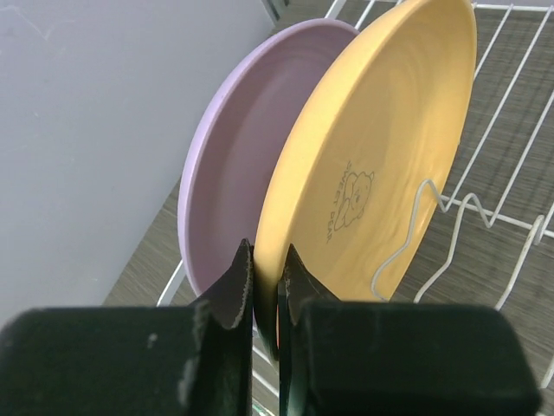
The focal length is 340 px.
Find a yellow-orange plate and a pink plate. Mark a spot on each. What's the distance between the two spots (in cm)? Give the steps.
Yellow-orange plate: at (377, 127), depth ≈ 18.1 cm
Pink plate: at (251, 114), depth ≈ 18.8 cm
Offset across the image ≈ 6.8 cm
Depth offset = 18.8 − 18.1 = 0.7 cm
Distance = √(offset across the image² + depth offset²) = √(6.8² + 0.7²) = 6.8 cm
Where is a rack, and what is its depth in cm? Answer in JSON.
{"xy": [539, 236], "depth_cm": 24.5}
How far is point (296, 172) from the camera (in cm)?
10.5
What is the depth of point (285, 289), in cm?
9.4
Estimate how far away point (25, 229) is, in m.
0.342
